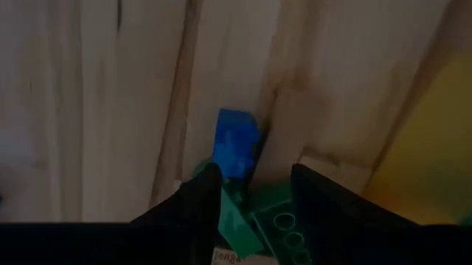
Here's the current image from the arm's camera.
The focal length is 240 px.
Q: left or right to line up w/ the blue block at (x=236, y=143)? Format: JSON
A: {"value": "left"}
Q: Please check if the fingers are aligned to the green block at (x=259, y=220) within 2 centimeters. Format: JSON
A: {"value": false}
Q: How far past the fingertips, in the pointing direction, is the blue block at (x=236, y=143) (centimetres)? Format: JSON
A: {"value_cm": 3}
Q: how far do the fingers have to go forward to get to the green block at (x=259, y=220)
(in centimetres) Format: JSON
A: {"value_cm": 2}
